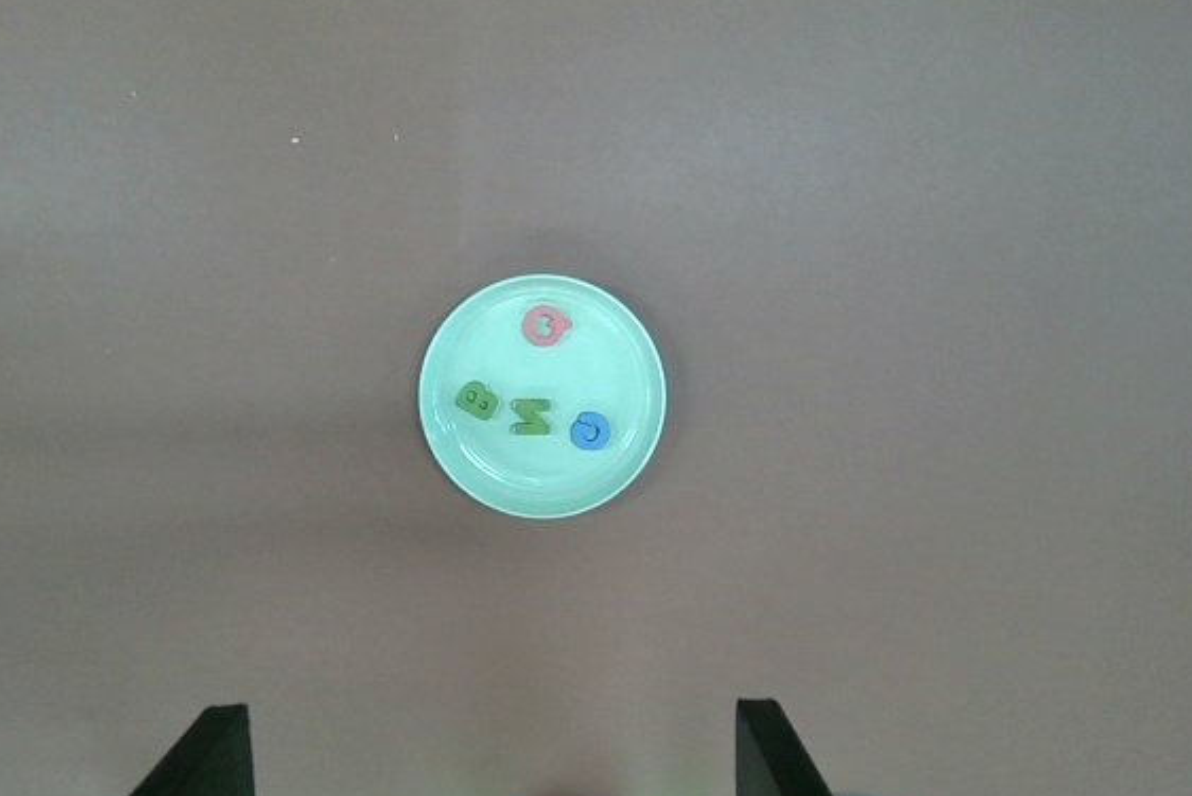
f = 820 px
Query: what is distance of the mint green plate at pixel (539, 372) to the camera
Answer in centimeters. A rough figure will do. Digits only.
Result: 68
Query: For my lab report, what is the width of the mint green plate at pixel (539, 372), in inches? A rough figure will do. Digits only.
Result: 8
